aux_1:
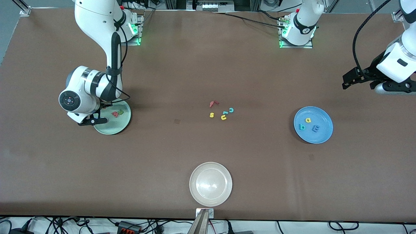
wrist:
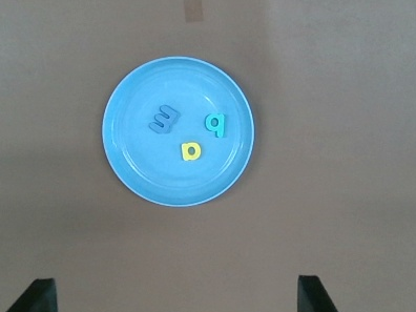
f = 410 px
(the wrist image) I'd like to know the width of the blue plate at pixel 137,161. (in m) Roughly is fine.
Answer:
0.20 m.
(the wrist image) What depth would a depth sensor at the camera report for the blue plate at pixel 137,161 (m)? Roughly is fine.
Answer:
0.55 m.
